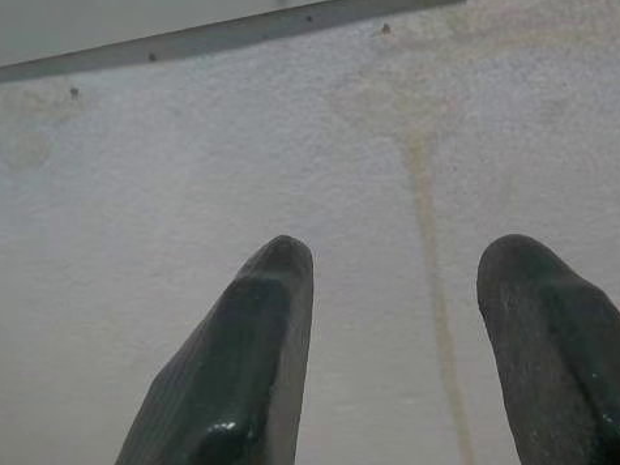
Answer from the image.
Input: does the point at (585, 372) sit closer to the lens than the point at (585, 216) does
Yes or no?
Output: yes
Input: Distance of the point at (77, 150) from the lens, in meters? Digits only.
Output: 0.298
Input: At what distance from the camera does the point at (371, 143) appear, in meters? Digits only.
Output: 0.244
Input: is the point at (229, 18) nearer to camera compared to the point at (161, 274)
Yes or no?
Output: yes
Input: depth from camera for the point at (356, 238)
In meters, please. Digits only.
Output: 0.270
